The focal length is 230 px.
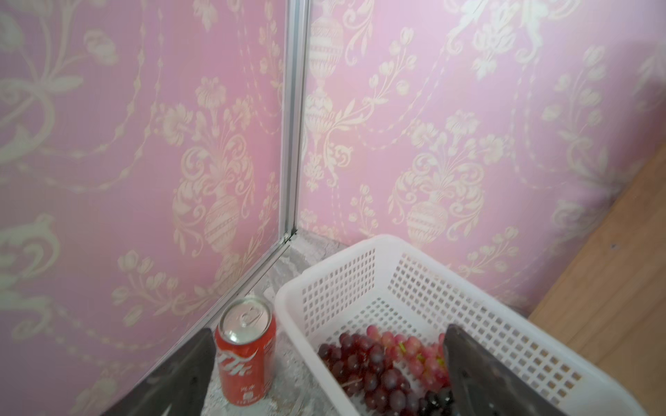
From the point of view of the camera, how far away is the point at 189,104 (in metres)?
0.288

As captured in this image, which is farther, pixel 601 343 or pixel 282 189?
pixel 282 189

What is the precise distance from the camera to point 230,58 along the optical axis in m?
0.325

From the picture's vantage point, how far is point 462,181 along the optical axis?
1.479ft

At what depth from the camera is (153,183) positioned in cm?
27.4

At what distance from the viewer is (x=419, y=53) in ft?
1.306

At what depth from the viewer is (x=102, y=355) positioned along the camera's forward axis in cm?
27.2

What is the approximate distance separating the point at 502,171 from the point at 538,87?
12.9cm

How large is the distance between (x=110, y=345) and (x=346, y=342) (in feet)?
0.940

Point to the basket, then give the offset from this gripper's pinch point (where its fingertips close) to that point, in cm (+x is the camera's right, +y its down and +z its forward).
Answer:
(359, 248), offset (5.1, 2.1, 30.8)

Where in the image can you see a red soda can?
(247, 359)

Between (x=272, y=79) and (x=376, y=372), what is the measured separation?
0.456 metres

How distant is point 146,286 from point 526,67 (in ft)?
2.024

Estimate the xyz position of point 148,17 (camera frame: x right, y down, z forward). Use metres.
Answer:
(-0.176, -0.170, 0.226)

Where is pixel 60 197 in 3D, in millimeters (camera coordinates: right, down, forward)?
(-234, -6, 202)

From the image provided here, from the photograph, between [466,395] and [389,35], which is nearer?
[466,395]

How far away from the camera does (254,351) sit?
23.7cm

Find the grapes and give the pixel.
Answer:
(368, 363)

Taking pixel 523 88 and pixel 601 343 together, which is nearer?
pixel 601 343

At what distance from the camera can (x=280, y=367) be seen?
0.324 meters
